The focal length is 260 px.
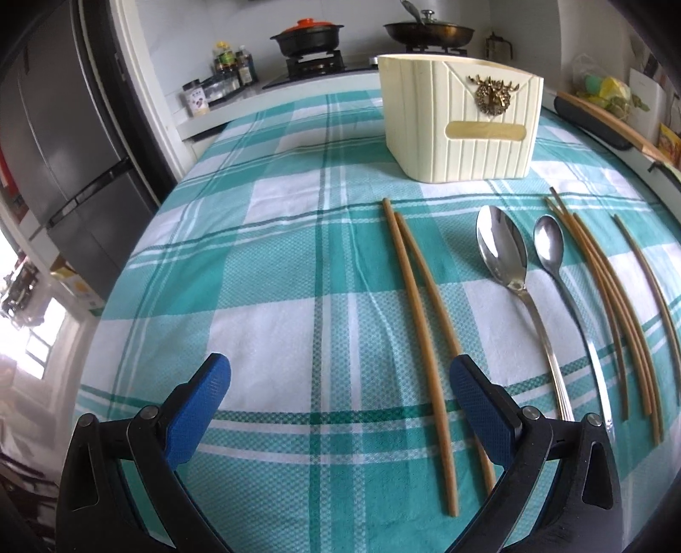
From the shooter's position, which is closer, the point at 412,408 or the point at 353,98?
the point at 412,408

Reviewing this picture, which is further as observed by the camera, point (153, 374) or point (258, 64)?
point (258, 64)

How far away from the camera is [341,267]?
0.188 meters

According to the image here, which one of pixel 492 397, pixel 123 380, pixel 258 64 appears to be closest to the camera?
pixel 492 397

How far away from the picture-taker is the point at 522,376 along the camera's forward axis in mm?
116

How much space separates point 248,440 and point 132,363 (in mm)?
130

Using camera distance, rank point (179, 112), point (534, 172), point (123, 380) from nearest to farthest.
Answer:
1. point (123, 380)
2. point (534, 172)
3. point (179, 112)

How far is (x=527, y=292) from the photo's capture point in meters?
0.146

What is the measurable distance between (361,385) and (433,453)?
54 mm

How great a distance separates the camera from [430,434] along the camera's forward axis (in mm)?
110

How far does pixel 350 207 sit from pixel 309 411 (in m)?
0.174

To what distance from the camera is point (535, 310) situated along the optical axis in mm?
137

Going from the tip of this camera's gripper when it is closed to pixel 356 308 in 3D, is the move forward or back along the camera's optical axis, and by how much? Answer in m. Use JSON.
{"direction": "forward", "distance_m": 0.034}

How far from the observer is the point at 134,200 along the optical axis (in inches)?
25.27

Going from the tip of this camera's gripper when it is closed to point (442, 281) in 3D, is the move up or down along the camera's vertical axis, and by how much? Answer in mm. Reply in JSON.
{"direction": "up", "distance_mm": 35}

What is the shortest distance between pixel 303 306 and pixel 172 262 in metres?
0.163

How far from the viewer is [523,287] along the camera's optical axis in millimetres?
150

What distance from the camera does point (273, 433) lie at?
122 millimetres

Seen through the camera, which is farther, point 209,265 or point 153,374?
point 209,265

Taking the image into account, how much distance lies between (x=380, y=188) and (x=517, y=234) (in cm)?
13.8

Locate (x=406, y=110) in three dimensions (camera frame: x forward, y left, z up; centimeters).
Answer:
(19.7, -6.2, 15.6)

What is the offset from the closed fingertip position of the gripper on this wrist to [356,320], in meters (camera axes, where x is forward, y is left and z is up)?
(0.029, -0.011, 0.011)

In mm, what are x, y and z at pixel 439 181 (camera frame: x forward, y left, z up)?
(237, -102, 101)

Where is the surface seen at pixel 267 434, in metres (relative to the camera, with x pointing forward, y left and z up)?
(0.121, 0.038, -0.083)

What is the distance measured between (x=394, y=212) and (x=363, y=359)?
0.432 ft

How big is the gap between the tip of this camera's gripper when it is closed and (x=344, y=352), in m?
0.018

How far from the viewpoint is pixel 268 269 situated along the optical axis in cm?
19.8
